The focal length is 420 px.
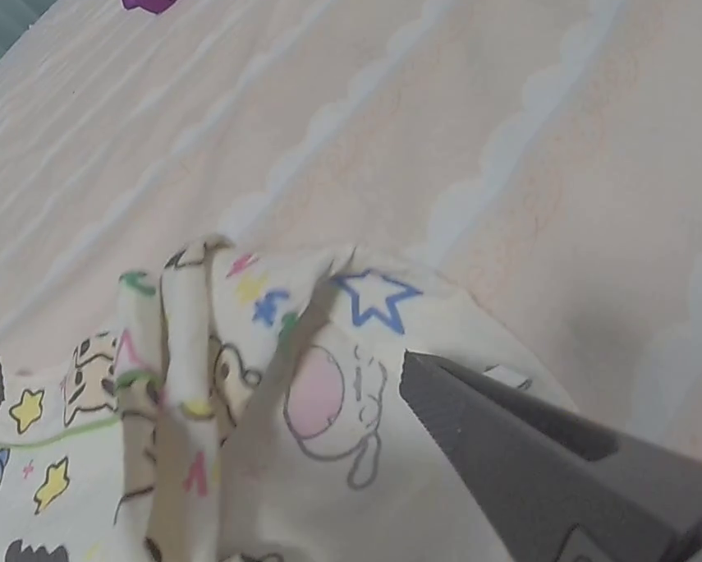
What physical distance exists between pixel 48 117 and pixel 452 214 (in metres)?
0.428

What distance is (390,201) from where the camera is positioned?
15.9 centimetres

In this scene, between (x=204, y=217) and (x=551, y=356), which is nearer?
(x=551, y=356)

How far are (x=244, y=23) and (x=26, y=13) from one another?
140.3 centimetres

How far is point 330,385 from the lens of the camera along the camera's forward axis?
14.0 cm

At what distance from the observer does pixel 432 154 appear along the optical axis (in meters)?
0.160

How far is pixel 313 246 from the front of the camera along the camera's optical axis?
0.163 m

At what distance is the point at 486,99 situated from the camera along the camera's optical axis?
0.159 meters

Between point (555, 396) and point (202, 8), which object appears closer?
point (555, 396)

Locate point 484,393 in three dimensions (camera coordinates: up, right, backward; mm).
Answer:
(-21, 25, -84)

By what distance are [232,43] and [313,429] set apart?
24.2cm

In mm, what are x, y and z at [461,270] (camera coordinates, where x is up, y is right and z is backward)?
(2, 34, -140)

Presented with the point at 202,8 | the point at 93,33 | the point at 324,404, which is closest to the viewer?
the point at 324,404

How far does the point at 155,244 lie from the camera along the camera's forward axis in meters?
0.194

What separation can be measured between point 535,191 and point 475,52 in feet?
0.233

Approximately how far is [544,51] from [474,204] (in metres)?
0.073

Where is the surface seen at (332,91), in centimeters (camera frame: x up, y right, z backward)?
(8.8, -0.5, -19.2)

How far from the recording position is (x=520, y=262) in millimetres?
134

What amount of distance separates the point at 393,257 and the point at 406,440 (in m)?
0.057

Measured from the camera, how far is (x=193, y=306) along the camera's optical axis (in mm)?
128

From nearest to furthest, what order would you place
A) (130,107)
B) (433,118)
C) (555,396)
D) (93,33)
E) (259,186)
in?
1. (555,396)
2. (433,118)
3. (259,186)
4. (130,107)
5. (93,33)

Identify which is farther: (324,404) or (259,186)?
(259,186)

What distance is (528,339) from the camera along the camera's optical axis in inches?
4.91
